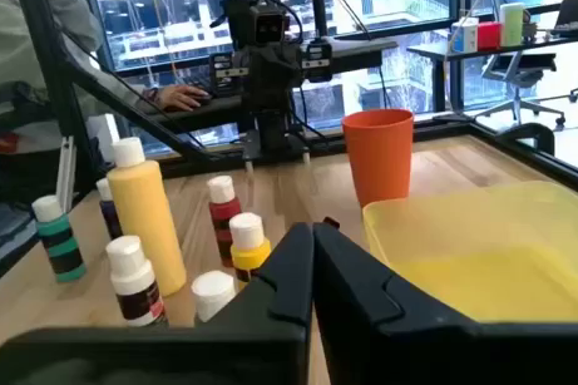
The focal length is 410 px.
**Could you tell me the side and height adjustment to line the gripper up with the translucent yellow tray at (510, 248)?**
Right 0.222 meters, then down 0.162 meters.

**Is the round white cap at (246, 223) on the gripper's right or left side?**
Left.

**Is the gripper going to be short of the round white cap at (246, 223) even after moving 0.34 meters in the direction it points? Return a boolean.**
False

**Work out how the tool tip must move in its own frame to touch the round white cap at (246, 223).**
Left 0.037 meters, then down 0.102 meters, then forward 0.196 meters.

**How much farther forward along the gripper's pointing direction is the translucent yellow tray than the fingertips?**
Around 0.255 meters.

